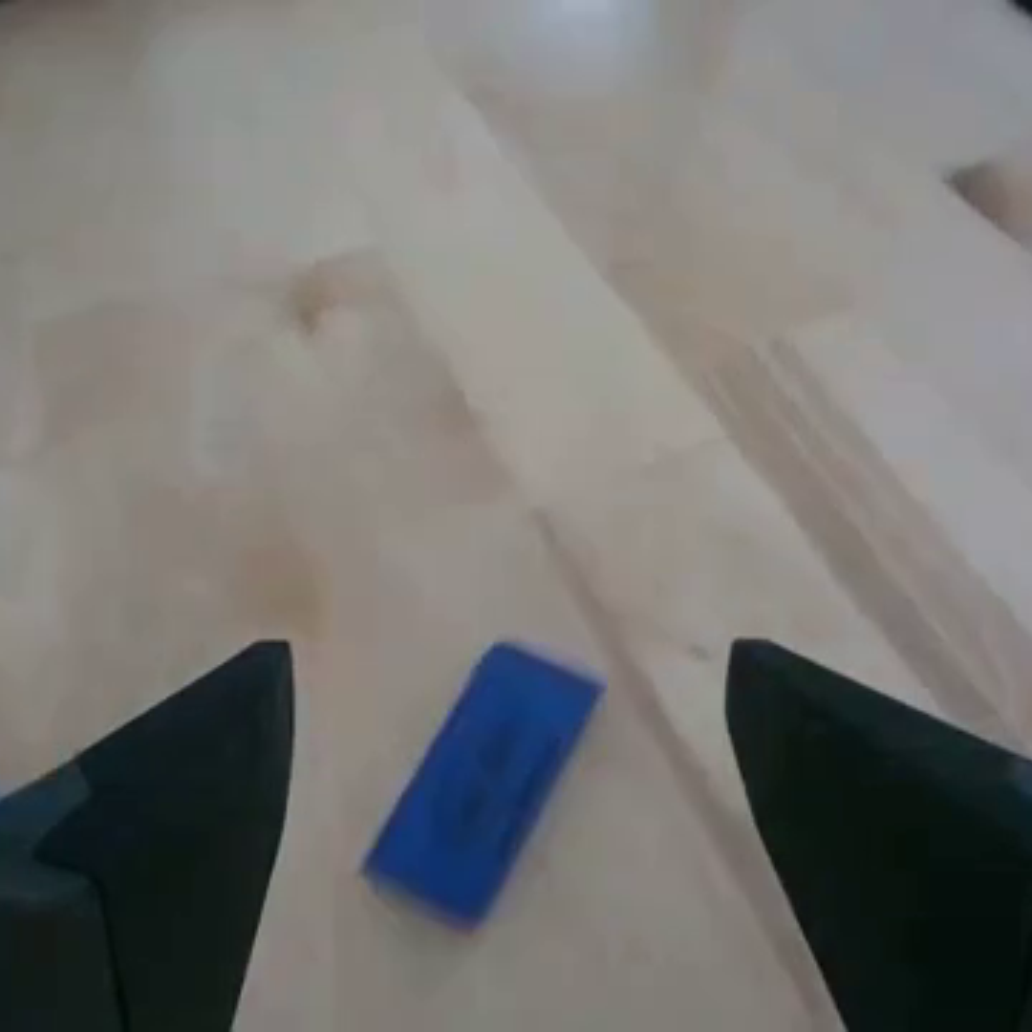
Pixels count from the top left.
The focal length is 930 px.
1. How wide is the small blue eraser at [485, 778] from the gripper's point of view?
21 mm
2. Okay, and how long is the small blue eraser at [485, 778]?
47 mm
